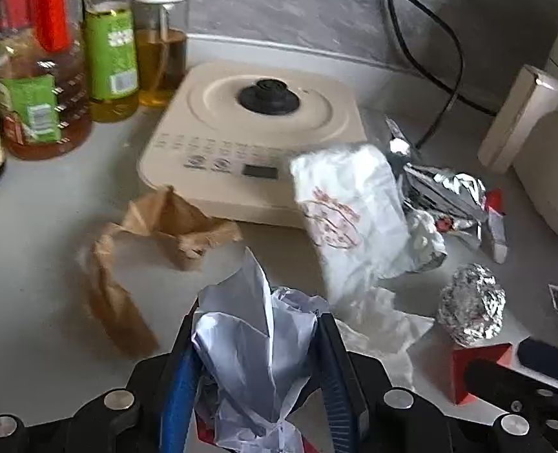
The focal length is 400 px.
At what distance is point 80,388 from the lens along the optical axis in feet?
0.559

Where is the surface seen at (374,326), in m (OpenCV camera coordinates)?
(0.053, 0.055, 0.209)

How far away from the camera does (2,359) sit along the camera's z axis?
16.8cm

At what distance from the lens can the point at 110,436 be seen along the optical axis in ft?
0.209

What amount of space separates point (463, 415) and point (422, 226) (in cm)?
13.0

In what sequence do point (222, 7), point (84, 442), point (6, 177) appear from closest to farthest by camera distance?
point (84, 442), point (6, 177), point (222, 7)

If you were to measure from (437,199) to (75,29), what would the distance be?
0.969ft

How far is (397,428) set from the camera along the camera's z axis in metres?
0.072

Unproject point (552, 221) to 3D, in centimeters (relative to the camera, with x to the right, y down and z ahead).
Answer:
(26.1, -0.5, 31.3)

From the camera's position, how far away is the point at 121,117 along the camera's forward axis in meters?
0.340

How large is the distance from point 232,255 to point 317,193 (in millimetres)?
65

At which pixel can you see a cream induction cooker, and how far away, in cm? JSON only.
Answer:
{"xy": [257, 136], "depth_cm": 30.2}

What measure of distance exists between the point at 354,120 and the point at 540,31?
282mm

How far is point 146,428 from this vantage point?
7.0cm

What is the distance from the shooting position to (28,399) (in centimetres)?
15.8

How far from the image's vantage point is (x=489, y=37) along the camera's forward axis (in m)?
0.373

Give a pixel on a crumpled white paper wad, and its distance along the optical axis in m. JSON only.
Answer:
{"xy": [257, 362], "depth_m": 0.095}

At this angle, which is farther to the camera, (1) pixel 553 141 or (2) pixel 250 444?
(1) pixel 553 141

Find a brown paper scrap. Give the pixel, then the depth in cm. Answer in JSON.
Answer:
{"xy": [112, 297], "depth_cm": 18.9}
